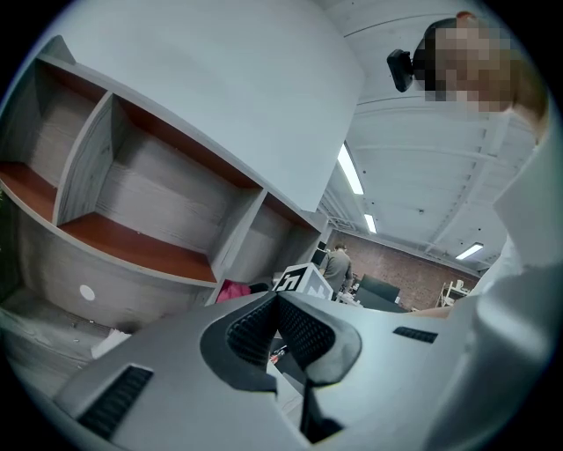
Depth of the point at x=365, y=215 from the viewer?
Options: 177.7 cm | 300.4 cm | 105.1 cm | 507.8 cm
300.4 cm
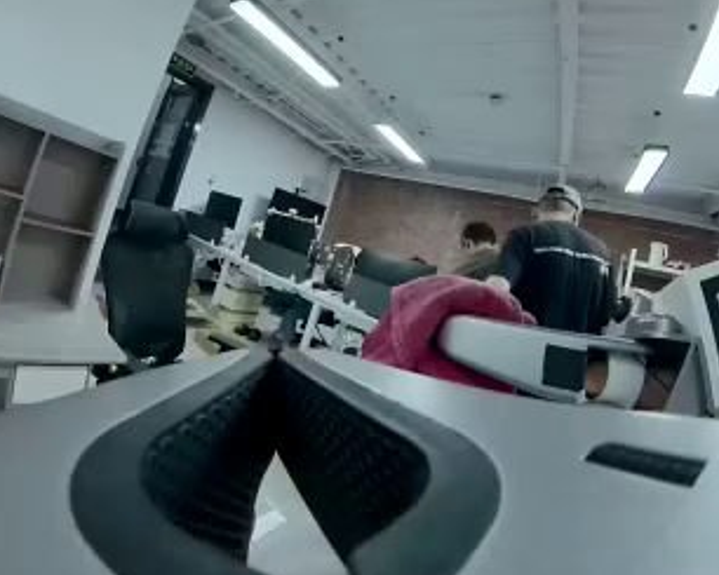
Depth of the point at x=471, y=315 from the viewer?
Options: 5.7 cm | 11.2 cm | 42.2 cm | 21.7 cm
21.7 cm
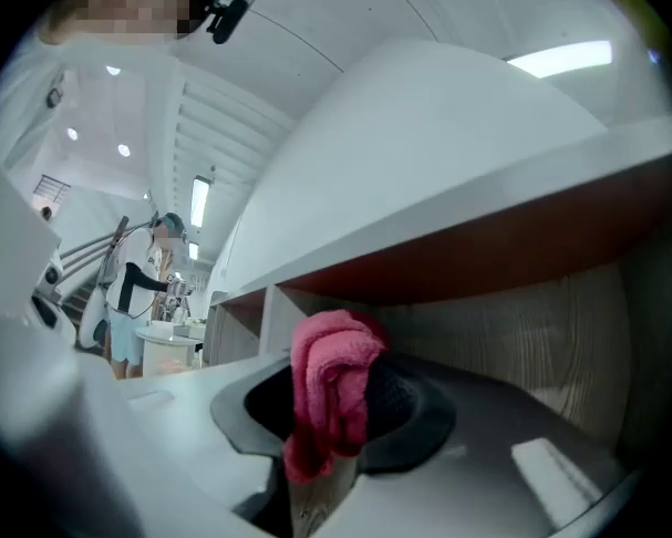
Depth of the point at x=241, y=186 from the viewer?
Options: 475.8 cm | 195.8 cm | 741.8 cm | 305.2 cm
195.8 cm
